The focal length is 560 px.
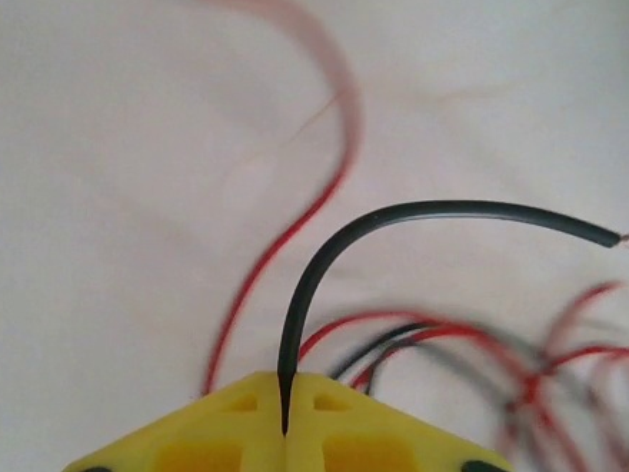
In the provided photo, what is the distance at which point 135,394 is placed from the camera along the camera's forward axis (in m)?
0.199

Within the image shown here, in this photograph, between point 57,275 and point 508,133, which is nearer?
point 57,275

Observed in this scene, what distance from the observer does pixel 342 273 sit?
0.724 ft

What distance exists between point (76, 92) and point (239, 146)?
6.2cm

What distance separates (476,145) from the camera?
23.8 centimetres

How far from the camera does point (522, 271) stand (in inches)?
9.57

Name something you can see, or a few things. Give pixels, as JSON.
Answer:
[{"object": "red cable", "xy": [346, 119]}, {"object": "black cable", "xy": [449, 208]}]

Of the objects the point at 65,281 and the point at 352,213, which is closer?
the point at 65,281

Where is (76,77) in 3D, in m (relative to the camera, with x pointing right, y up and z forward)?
(-0.085, 0.057, 0.193)

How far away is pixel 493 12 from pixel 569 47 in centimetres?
4.0

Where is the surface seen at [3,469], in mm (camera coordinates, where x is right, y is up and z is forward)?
(-104, -79, 187)

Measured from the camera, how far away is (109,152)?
7.72 inches

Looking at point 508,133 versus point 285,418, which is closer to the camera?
point 285,418

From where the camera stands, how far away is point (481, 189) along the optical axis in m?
0.238

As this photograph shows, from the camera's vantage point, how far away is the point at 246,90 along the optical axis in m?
0.210

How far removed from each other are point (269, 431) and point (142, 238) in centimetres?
14.0

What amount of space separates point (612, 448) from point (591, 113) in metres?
0.145

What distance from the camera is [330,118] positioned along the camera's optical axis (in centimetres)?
22.0
